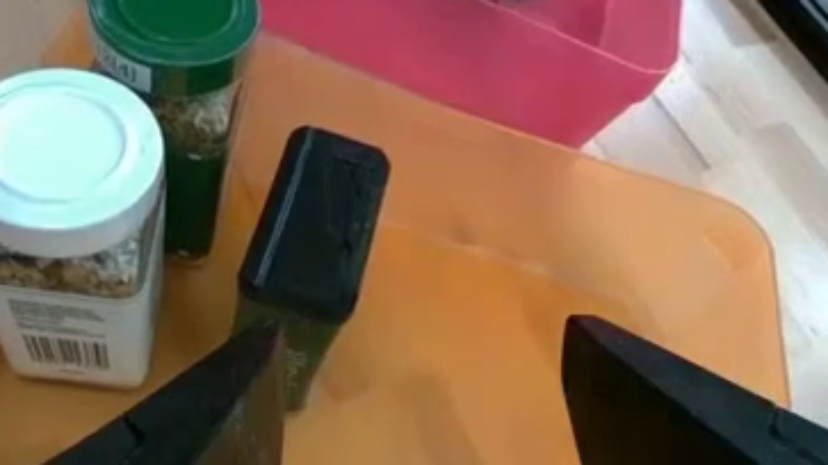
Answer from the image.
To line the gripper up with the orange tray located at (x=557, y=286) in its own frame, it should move 66 mm to the right and 76 mm down.
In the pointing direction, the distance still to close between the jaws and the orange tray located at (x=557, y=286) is 191 mm.
